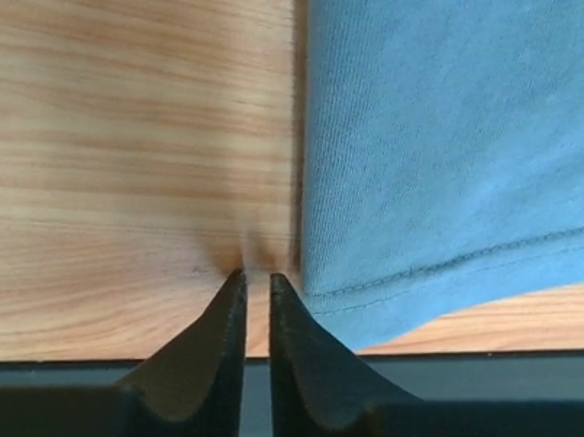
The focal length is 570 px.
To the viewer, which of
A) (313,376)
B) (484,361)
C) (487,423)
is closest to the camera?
(487,423)

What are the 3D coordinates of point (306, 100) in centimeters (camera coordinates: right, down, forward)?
(0.3, -2.5, 11.9)

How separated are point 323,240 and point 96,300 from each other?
6.0cm

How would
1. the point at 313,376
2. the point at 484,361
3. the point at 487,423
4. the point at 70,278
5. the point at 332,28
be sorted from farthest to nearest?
the point at 484,361, the point at 70,278, the point at 332,28, the point at 313,376, the point at 487,423

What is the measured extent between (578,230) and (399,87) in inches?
3.24

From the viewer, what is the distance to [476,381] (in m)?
0.225

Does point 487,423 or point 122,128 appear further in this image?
point 122,128

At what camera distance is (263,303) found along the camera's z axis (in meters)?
0.160

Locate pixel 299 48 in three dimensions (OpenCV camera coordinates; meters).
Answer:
(0.001, -0.033, 0.110)

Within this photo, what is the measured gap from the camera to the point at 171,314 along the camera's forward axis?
0.508ft

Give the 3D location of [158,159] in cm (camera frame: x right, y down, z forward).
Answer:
(-2.9, -1.3, 11.9)

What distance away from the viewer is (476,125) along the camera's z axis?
0.130 meters

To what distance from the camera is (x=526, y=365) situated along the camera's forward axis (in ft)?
0.745

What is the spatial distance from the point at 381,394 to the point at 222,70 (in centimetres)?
6.7

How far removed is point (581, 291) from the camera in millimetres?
202

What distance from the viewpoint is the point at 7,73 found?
3.86 inches

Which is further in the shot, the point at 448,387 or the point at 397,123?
the point at 448,387

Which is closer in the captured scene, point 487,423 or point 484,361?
point 487,423

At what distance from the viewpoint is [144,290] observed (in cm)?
14.5

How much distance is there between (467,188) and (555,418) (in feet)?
0.374

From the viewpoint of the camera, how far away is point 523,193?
0.490 feet

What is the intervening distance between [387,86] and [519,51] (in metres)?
0.029
